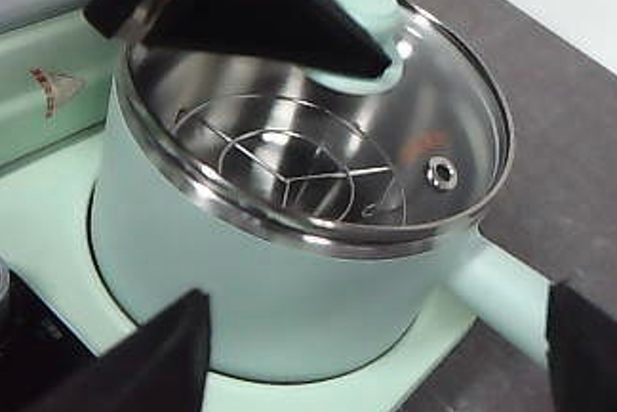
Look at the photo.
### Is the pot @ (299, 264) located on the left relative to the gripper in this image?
yep

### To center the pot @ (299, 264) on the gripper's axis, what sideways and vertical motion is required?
It's 2.7 cm left and 8.1 cm down in the gripper's frame.

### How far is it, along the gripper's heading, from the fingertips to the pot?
Around 14.6 cm forward.

